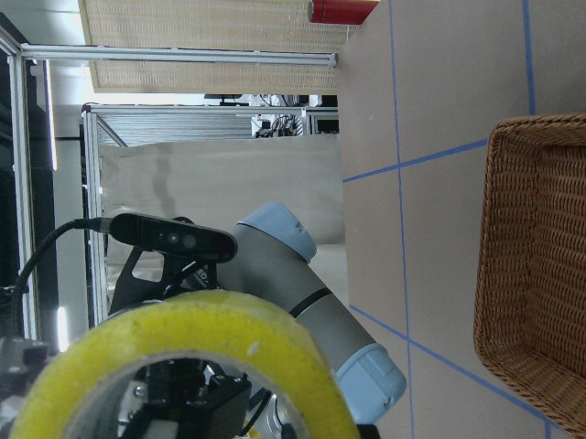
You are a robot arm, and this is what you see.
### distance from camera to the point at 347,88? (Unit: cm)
126 centimeters

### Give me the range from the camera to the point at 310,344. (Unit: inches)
5 inches

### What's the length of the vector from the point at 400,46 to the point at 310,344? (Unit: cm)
92 centimeters

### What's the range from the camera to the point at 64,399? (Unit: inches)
5 inches

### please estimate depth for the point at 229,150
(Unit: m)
1.85 meters

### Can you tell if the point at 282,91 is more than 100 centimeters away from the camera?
yes

